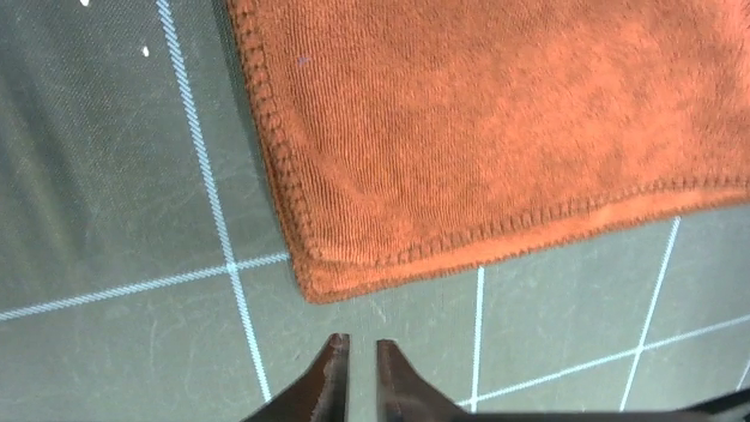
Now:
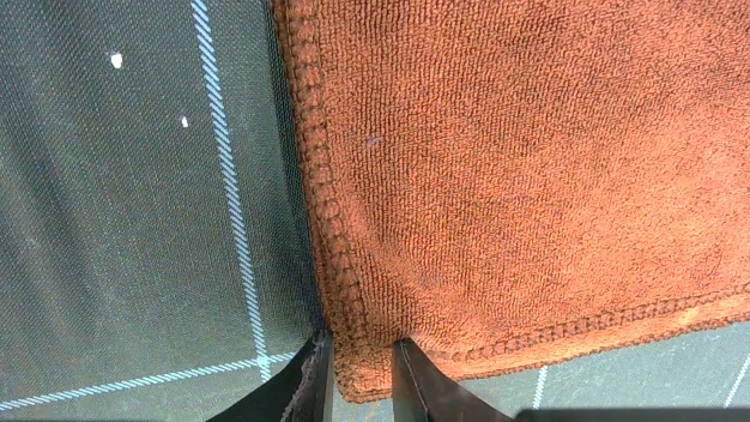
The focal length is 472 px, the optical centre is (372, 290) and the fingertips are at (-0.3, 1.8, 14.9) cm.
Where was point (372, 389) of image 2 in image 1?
[329, 290]
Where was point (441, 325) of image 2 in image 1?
[379, 225]
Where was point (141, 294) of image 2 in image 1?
[122, 207]
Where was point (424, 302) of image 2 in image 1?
[360, 203]
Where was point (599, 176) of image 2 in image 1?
[501, 86]
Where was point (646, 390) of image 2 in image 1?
[577, 291]
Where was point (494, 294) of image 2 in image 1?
[424, 197]
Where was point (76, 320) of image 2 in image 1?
[68, 232]
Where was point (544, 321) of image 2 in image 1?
[472, 221]
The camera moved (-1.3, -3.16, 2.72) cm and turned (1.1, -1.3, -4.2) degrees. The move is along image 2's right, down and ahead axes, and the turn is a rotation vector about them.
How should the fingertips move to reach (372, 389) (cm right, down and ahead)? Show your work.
In image 1: (329, 290)
Lens distortion: small
Corrected for the turn = (329, 290) rotated by (-1.1, 1.3, 4.2) degrees = (340, 296)
Parallax in y = 296 - 389 = -93 px
Pixels from centre = 296 - 290 = 6 px
Depth = (focal length * move down - pixels from centre * move ahead) / parallax = (472 * (-3.16) - 6 * 2.72) / (-93) = (-1491.52 - 16.32) / (-93) = -1507.84 / (-93) = 16.2 cm
Right of the camera = (x - centre x) * depth / focal length = (372 - 372) * 16.2 / 472 = 0.0 cm
Down from the camera = (y - centre y) * depth / focal length = (389 - 290) * 16.2 / 472 = 3.4 cm
From the fingertips = (right, down, depth) - fingertips = (0.0, 3.4, 16.2) - (-0.3, 1.8, 14.9) = (0.3, 1.6, 1.3) cm
Between the fingers? no
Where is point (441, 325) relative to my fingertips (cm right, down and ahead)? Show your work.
In image 1: (379, 225)
Lens distortion: small
Corrected for the turn = (379, 225) rotated by (-1.1, 1.3, 4.2) degrees = (394, 235)
Parallax in y = 235 - 325 = -90 px
Pixels from centre = 235 - 290 = -55 px
Depth = (focal length * move down - pixels from centre * move ahead) / parallax = (472 * (-3.16) - (-55) * 2.72) / (-90) = (-1491.52 - (-149.6)) / (-90) = -1341.92 / (-90) = 14.9 cm
Right of the camera = (x - centre x) * depth / focal length = (441 - 372) * 14.9 / 472 = 2.2 cm
Down from the camera = (y - centre y) * depth / focal length = (325 - 290) * 14.9 / 472 = 1.1 cm
From the fingertips = (right, down, depth) - fingertips = (2.2, 1.1, 14.9) - (-0.3, 1.8, 14.9) = (2.5, -0.7, 0.0) cm
Between the fingers? maybe
